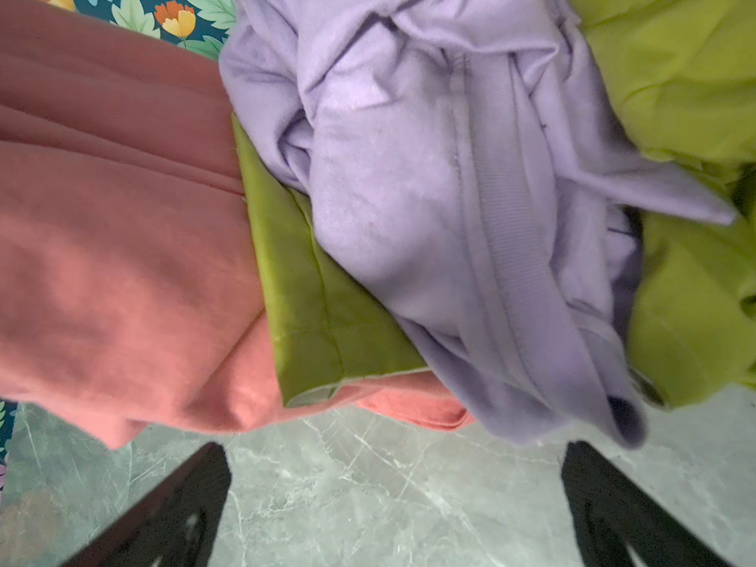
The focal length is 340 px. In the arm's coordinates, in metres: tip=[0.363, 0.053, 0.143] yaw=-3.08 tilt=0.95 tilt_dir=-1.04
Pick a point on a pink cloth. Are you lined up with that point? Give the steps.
Pink cloth: at (70, 280)
Going straight down, the gripper lands at: (510, 422)
Error right in the image: about -0.073 m
Error up in the image: about 0.046 m
Image right, in the arm's axes = (cos(yaw), sin(yaw)) = (cos(-3.08), sin(-3.08)) = (-0.998, -0.062)
Image up, in the arm's axes = (-sin(yaw), cos(yaw)) = (0.062, -0.998)
Move = error right * image right + error up * image up = -0.073 * (-0.998, -0.062) + 0.046 * (0.062, -0.998) = (0.076, -0.041) m
Goal = tip + move = (0.363, 0.053) + (0.076, -0.041) = (0.439, 0.012) m
Distance to move = sqrt(0.076^2 + (-0.041)^2) = 0.086 m
Lined up (within 0.02 m)? 0.086 >= 0.02, so no
